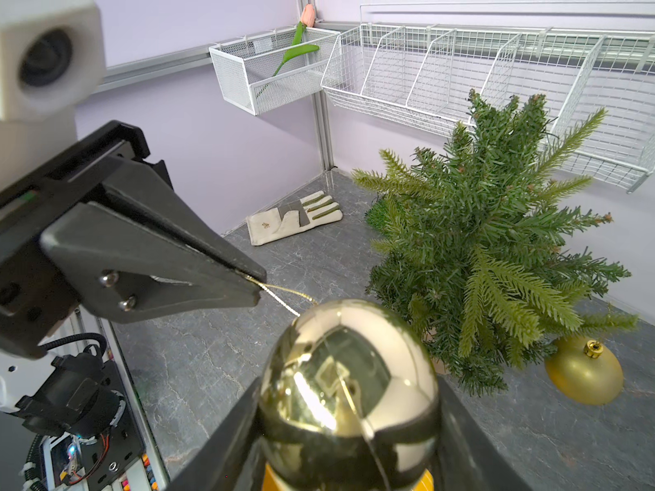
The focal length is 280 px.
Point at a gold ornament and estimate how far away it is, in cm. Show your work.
Location: (583, 367)
Opposite edges: (572, 399), (598, 341)
Apparent size = √((598 - 572)² + (399 - 341)²) = 64 px
True size ≈ 5.6 cm
Distance = focal length × true size / apparent size = 280 × 5.6 / 64 = 24.5 cm
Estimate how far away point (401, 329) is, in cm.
8.1
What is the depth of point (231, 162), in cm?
73.8
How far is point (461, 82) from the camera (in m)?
0.538
